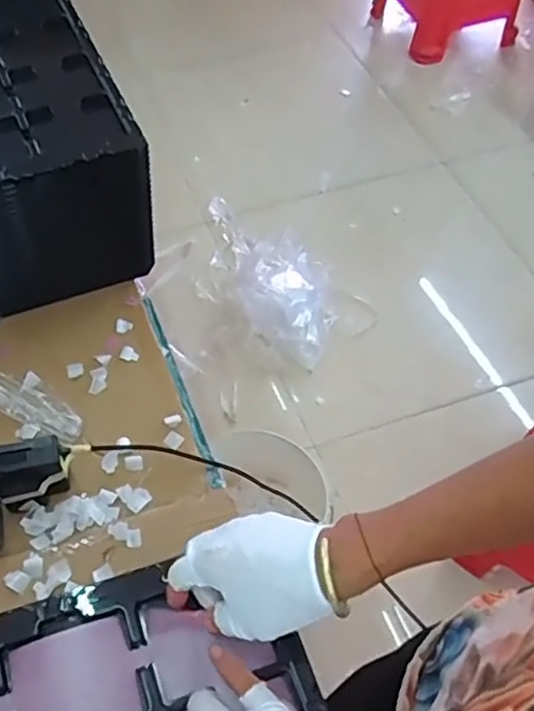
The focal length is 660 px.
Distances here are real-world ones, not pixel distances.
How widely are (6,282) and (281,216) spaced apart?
1382 millimetres

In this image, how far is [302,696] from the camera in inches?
18.52

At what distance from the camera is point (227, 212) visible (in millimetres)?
2096

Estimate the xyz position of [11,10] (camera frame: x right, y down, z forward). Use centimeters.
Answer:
(-33.5, -45.0, 86.3)

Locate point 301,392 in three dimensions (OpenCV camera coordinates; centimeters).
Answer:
(8.5, 9.8, 172.4)

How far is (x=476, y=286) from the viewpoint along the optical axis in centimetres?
211.9

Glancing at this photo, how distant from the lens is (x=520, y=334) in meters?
2.062

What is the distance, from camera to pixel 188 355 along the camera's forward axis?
1738 millimetres

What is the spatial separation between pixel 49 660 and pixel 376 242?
6.040 feet

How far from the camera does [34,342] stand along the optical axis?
77.2cm

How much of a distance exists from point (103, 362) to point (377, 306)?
1468 millimetres

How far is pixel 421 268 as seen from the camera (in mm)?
2159

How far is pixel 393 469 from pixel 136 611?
122.4cm

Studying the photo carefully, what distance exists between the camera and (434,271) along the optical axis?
7.033 feet

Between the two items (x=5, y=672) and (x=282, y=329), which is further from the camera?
(x=282, y=329)

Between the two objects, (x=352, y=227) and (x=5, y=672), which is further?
(x=352, y=227)

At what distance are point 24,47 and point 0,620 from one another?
0.697m

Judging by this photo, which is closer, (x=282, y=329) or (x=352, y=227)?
(x=282, y=329)

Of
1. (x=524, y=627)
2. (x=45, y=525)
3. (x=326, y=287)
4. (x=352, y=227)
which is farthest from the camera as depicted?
(x=352, y=227)

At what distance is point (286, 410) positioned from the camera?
170.7 centimetres

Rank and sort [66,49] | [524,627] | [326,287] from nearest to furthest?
[524,627]
[66,49]
[326,287]

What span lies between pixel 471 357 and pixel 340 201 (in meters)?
0.627

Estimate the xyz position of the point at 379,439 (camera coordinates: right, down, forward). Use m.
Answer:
(0.282, 0.215, 1.709)
